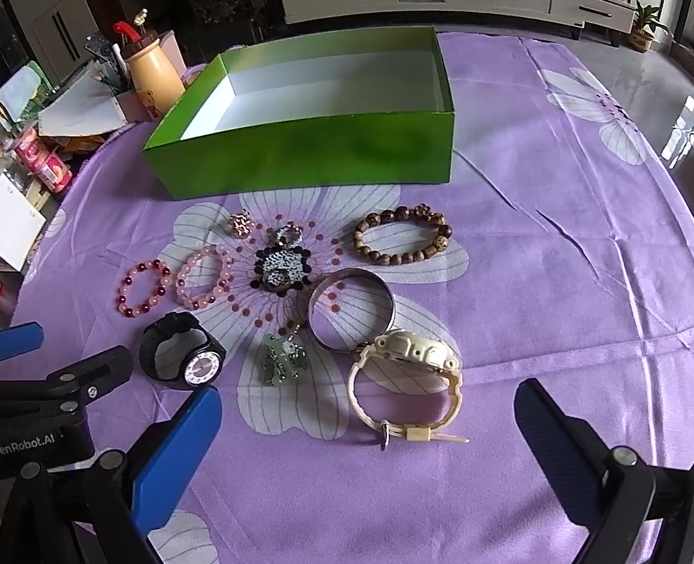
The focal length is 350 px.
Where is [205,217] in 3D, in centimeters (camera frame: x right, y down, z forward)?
(-13.6, -6.1, 31.1)

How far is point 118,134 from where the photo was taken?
45.4cm

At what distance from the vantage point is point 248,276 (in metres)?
0.268

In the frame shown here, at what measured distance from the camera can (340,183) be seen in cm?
29.8

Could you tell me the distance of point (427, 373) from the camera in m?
0.208

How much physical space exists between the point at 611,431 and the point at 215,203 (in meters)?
0.380

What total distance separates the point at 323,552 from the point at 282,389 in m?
0.109

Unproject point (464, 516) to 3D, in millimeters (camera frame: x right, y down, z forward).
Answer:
(65, 135, 159)

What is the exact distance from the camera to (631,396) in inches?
6.69

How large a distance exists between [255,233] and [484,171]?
210 millimetres

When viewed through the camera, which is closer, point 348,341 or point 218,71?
point 348,341

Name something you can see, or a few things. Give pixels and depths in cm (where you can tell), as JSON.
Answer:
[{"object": "small green charm", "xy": [284, 360], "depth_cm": 21.3}, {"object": "black watch", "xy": [180, 350]}, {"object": "open green box", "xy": [314, 153], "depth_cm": 26.9}, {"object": "cream watch", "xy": [410, 377], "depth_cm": 20.9}, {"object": "brown bead bracelet", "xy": [403, 241]}, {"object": "purple cloth", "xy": [575, 267], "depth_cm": 22.6}]

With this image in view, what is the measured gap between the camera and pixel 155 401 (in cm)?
22.6

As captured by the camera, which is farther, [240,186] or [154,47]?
[154,47]

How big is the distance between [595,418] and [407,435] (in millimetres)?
126

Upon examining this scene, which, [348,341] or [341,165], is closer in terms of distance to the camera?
[348,341]

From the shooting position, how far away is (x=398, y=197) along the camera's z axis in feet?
0.937

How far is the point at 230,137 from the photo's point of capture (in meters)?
0.257
